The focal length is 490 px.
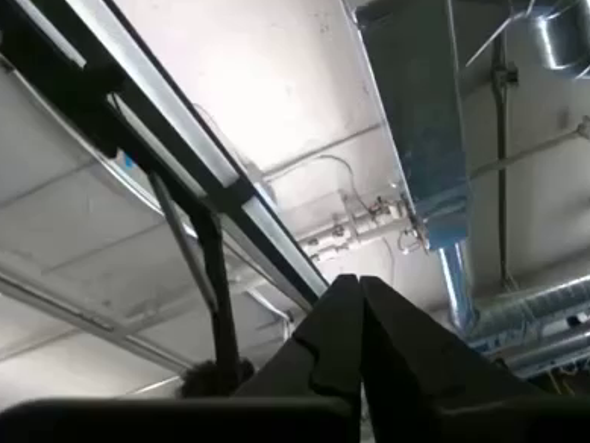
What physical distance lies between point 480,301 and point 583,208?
3.543ft

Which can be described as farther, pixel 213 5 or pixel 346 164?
pixel 346 164

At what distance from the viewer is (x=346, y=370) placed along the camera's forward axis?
0.213 feet

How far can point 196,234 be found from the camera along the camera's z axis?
3.599ft

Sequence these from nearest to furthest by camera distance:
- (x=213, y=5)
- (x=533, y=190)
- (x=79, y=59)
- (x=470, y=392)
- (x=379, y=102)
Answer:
(x=470, y=392), (x=79, y=59), (x=213, y=5), (x=379, y=102), (x=533, y=190)

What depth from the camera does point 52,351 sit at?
344.6cm

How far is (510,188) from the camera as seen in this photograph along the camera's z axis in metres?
2.953

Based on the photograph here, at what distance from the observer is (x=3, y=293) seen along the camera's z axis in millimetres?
2810

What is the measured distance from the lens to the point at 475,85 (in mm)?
2323

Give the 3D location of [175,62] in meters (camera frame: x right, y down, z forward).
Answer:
(-0.465, -0.620, 1.925)

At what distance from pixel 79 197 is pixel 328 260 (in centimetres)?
147.9

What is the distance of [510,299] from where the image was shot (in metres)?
3.777

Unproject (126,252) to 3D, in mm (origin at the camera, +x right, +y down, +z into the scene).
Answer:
(-957, 176, 2858)

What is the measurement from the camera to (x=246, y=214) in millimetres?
1830

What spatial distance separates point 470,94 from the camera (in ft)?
7.748

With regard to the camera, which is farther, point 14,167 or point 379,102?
point 14,167

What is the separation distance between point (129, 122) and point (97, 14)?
0.182 m

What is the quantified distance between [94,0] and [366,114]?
5.390 feet

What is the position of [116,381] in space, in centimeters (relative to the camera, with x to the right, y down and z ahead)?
(-137.7, 123.5, 388.7)

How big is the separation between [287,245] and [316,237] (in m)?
0.927

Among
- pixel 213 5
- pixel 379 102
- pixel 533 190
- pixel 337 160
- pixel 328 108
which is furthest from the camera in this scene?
pixel 533 190

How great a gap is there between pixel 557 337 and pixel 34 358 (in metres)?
4.105

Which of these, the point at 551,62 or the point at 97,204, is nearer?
the point at 551,62
